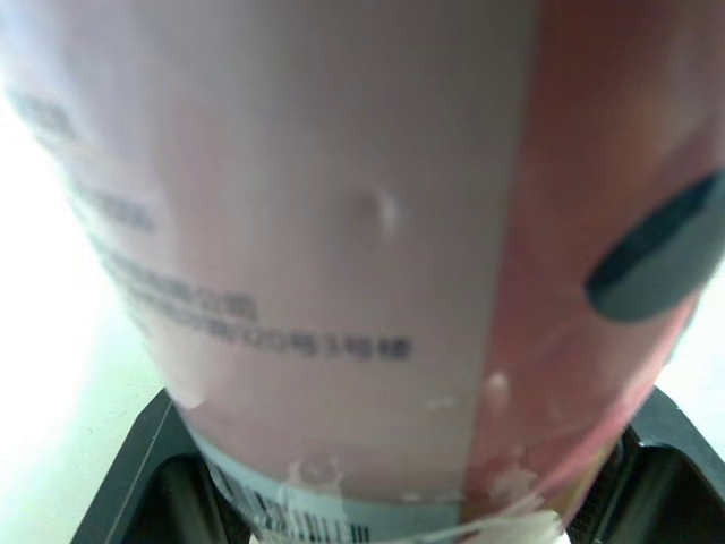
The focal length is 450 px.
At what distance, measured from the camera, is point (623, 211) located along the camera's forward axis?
50 millimetres

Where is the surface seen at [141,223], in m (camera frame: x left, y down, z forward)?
(0.024, -0.005, 0.047)

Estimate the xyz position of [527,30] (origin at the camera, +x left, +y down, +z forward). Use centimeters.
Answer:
(-1.4, -2.1, 3.8)

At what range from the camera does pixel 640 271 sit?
5.9 cm

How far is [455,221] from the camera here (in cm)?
4.2

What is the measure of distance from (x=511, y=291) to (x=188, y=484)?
5.2cm

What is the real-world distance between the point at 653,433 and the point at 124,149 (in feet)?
0.247

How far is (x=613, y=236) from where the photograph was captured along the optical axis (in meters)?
0.051

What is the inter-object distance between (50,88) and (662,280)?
0.086 meters

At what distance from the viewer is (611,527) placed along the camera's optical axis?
6.6 centimetres

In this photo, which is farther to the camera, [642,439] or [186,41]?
[642,439]

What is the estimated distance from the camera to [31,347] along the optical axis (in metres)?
0.137

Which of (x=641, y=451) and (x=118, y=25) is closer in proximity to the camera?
(x=118, y=25)

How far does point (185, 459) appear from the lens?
0.061 metres

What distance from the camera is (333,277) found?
0.043 meters

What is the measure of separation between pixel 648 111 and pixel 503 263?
0.85 inches

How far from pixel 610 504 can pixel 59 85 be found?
0.089 meters

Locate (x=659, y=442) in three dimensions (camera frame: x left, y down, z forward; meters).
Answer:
(-0.041, 0.024, 0.060)

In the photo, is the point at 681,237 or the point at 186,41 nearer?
the point at 186,41

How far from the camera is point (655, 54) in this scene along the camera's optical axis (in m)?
0.042

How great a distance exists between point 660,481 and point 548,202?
0.046 m
